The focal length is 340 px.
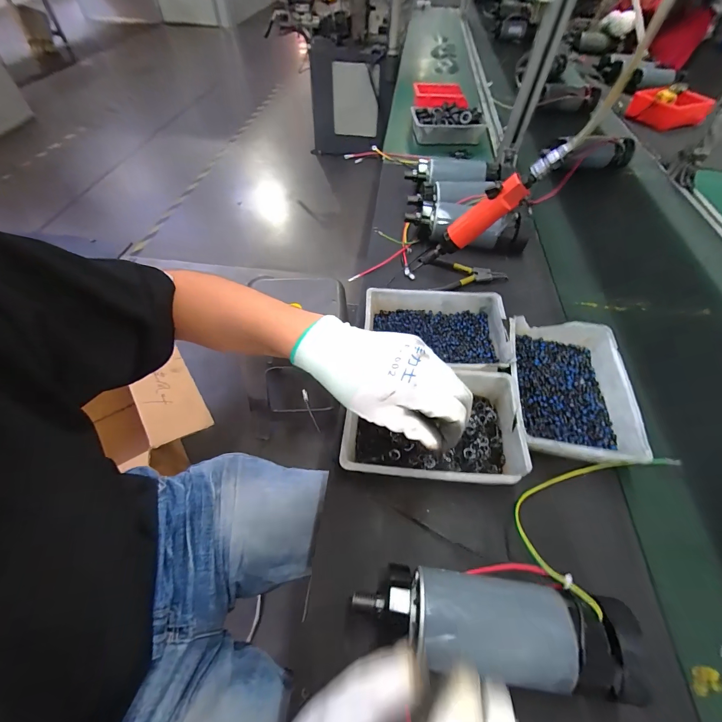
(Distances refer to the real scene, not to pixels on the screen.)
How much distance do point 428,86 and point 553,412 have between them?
112.5 cm

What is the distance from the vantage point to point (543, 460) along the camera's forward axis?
422mm

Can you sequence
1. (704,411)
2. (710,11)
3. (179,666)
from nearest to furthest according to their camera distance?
(179,666) < (704,411) < (710,11)

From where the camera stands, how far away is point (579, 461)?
414 mm

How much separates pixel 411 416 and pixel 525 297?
1.737ft

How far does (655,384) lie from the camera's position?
1.931 ft

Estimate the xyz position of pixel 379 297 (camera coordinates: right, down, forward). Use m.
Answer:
(0.030, -0.101, 0.540)

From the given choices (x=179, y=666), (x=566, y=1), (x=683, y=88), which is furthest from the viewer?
(x=683, y=88)

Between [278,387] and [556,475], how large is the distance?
113.6 centimetres

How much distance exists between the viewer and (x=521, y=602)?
0.952 ft

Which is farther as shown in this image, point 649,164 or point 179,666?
point 649,164

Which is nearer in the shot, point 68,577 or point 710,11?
point 68,577

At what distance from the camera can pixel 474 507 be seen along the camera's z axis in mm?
388

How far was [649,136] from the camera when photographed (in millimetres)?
1137

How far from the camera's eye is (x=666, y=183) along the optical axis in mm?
887

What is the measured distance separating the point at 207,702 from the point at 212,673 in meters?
0.026

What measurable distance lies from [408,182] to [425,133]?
29.4cm

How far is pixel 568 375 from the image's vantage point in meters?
0.484

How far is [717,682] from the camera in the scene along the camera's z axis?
0.307 metres

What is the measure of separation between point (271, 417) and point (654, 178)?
130.5 cm

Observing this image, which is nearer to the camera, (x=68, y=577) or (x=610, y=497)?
(x=68, y=577)

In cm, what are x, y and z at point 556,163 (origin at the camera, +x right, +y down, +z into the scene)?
(26.3, -26.6, 45.4)

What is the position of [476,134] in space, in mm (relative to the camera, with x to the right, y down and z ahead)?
(331, -647, 965)
